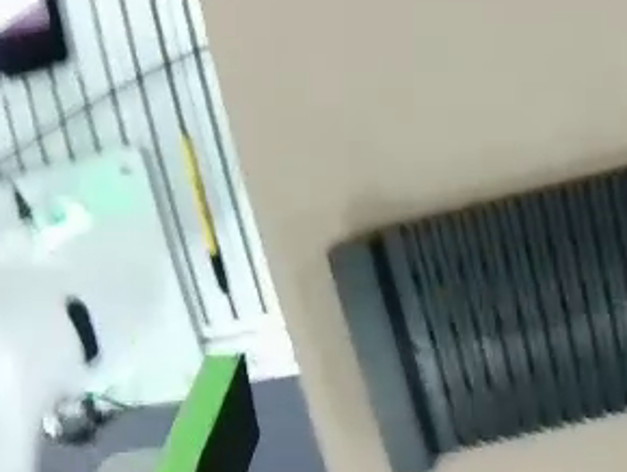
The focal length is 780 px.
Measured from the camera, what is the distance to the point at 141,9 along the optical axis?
2.222 feet

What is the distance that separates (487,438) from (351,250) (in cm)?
17.8

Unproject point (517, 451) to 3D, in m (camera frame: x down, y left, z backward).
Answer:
(0.169, -0.153, -0.568)

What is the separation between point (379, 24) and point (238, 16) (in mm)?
100

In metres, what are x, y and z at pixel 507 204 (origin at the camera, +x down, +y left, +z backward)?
(-0.020, -0.128, -0.502)

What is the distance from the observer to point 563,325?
516 mm

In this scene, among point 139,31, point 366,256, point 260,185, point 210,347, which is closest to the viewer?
point 366,256

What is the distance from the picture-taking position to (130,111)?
27.61 inches

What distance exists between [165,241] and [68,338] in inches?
6.57

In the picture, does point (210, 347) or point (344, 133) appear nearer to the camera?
point (344, 133)

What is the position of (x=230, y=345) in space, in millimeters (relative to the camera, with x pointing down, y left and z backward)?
(105, 81, -739)

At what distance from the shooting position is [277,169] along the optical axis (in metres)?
0.55

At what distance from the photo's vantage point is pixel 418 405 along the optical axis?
20.83 inches

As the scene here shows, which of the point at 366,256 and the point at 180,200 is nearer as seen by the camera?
the point at 366,256

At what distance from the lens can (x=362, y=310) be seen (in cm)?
51.3

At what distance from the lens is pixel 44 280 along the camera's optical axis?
0.60 meters

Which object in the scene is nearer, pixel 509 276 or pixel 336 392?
pixel 509 276

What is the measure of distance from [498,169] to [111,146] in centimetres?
37.5

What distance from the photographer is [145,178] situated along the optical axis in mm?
704

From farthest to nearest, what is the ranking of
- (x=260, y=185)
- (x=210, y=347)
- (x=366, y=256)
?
(x=210, y=347), (x=260, y=185), (x=366, y=256)

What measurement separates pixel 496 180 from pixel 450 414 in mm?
172

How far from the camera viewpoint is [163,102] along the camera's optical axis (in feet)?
2.27

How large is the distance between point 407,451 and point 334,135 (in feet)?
0.75
